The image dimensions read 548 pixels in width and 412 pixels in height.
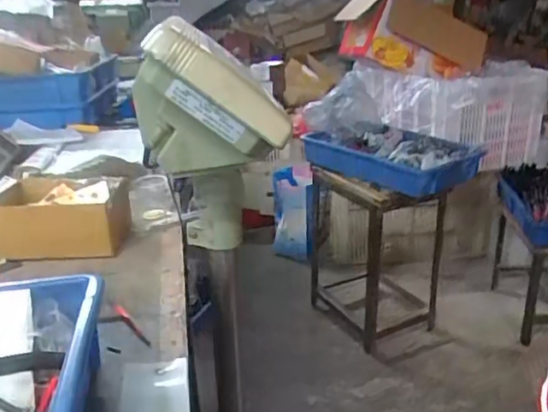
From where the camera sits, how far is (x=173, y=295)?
59.9 cm

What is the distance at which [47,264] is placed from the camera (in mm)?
688

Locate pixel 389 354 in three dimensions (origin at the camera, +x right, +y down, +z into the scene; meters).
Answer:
(0.312, 0.400, 1.516)

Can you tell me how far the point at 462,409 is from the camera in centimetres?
127.8

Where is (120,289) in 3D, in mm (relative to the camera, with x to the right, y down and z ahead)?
(-165, 90, 613)

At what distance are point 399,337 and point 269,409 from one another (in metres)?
0.489

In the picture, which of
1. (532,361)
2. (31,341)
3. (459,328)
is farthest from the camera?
(459,328)

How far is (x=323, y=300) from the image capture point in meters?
1.761

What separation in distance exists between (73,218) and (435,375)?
105.7cm

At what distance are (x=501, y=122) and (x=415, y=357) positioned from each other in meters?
0.747

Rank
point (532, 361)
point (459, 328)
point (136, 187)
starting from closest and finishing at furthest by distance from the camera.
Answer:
point (136, 187)
point (532, 361)
point (459, 328)

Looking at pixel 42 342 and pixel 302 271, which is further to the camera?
pixel 302 271

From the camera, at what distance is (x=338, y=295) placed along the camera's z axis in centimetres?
178.7

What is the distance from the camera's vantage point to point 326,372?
1.435m

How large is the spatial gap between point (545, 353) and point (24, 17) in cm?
168.3

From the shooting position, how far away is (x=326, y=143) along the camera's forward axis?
1.536 m

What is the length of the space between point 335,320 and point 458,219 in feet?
1.898

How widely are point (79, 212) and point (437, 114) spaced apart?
1237 mm

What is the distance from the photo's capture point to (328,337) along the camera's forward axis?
160.4cm

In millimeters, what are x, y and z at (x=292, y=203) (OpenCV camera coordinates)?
(66, -9, 1972)

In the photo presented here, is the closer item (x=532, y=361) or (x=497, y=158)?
(x=532, y=361)

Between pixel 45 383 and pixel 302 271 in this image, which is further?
pixel 302 271

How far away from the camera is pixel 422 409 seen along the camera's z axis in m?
1.294
